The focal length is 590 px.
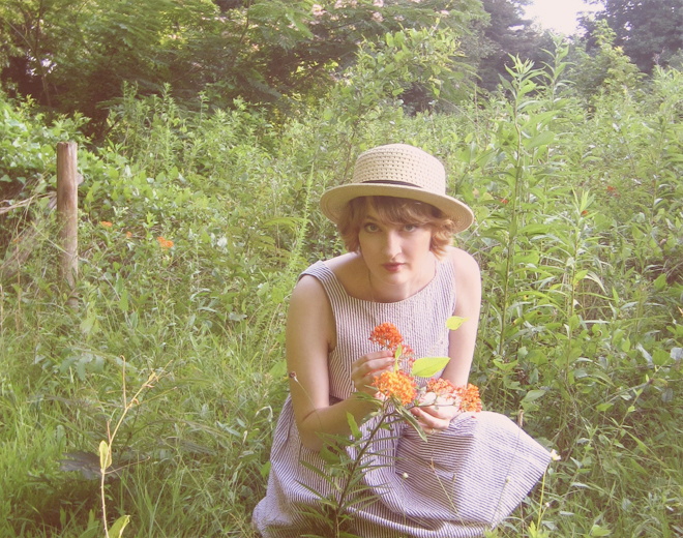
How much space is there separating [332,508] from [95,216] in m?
2.72

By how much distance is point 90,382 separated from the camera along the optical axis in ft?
8.06

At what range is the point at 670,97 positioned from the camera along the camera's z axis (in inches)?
123

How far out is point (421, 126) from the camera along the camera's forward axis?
521 centimetres

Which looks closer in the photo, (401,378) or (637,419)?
(401,378)

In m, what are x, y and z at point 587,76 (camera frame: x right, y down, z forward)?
(4.66, -3.66, 11.23)

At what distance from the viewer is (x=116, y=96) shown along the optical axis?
6.00 meters

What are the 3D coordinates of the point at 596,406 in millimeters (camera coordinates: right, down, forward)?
(929, 499, 2156)

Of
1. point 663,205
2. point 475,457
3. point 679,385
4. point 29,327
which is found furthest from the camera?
point 663,205

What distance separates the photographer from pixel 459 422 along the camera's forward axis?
1.86 metres

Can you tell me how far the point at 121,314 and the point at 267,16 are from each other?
3.87 meters

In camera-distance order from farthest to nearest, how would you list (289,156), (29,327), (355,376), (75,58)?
1. (75,58)
2. (289,156)
3. (29,327)
4. (355,376)

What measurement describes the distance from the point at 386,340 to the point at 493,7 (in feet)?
86.5

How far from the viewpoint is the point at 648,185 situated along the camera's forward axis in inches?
139

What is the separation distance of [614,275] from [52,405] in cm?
245

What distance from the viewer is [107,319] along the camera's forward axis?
2.78m

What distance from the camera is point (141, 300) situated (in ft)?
9.11

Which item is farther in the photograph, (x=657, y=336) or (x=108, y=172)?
(x=108, y=172)

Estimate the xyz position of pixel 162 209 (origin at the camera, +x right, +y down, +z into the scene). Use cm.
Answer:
(-114, -38, 379)

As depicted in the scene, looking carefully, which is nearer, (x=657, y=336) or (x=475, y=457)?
(x=475, y=457)

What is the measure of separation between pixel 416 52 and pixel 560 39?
4.67 ft

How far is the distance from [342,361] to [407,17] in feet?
18.5

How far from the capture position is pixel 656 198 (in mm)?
3088
